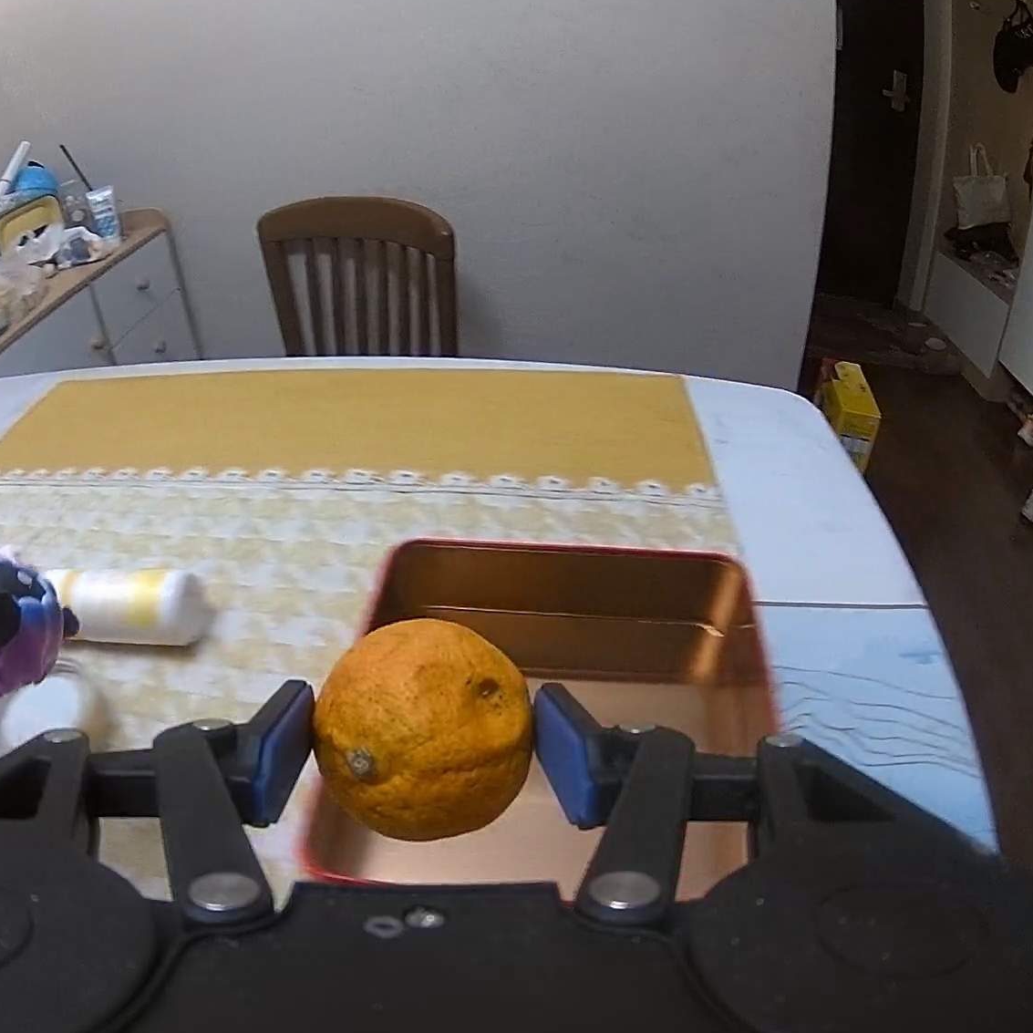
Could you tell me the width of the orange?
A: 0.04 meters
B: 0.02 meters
A
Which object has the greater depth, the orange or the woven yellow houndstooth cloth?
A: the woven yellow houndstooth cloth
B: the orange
A
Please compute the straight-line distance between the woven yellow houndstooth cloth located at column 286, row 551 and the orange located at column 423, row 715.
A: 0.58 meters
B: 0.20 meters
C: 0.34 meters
C
